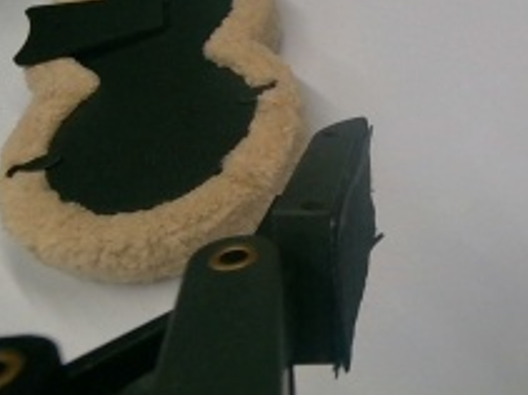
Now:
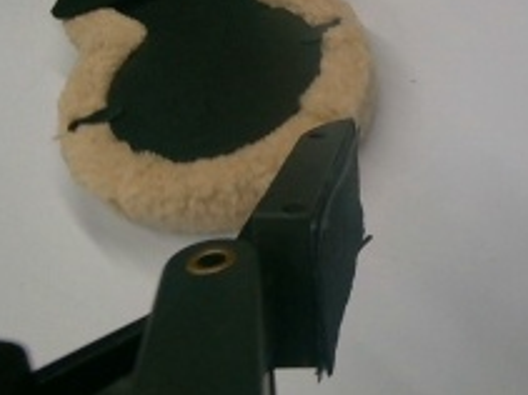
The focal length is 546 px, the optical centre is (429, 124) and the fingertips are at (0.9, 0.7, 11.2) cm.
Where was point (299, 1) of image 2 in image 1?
[242, 62]
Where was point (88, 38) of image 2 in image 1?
[43, 87]
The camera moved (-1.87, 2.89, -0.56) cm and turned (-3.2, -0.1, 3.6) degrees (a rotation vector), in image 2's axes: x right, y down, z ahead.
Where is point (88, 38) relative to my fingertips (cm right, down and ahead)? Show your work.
In image 1: (43, 87)
Lens distortion: small
Without the rotation = (43, 87) rotated by (3.2, 0.1, -3.6) degrees = (40, 81)
Disparity in x = 40 - 88 = -48 px
Pixels from centre = 40 - 429 = -389 px
Depth = (focal length * move right - pixels from centre * move ahead) / disparity = (546 * (-1.87) - (-389) * (-0.56)) / (-48) = (-1021.02 - 217.84) / (-48) = -1238.86 / (-48) = 25.8 cm
Right of the camera: about -16.3 cm
Down from the camera: about -4.1 cm
From the fingertips = (right, down, depth) - fingertips = (-16.3, -4.1, 25.8) - (0.9, 0.7, 11.2) = (-17.2, -4.8, 14.6) cm
Would the fingertips close on that exact spot? no
